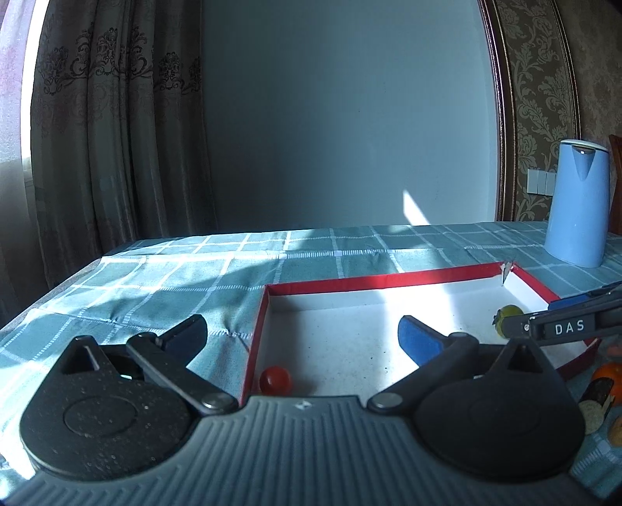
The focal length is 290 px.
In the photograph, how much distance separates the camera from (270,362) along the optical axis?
244 millimetres

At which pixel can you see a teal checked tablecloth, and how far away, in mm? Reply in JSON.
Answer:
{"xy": [156, 280], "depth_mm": 419}

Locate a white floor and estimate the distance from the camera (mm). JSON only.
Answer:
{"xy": [350, 337], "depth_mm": 273}

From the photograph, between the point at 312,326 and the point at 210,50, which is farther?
the point at 210,50

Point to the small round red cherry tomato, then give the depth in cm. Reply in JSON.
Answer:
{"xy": [275, 380], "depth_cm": 19.5}

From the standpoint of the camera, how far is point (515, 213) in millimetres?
868

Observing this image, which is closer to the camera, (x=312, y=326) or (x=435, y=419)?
(x=435, y=419)

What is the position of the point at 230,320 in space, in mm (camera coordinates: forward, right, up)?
(313, -82, -83)

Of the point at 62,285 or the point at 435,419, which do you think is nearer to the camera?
the point at 435,419

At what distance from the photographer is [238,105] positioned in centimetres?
116.1

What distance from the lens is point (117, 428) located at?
0.042m

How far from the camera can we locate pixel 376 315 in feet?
1.002

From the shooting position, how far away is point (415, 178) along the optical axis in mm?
1050

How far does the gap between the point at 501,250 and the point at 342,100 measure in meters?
0.862

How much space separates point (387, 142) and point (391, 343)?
961mm

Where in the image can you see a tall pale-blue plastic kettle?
[577,202]

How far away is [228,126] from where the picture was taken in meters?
1.201

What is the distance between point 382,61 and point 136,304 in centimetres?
114.6

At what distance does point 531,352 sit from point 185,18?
1.540 m

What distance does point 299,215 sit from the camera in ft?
4.065

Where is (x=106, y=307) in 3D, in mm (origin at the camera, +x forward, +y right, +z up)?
(332, -275, -85)
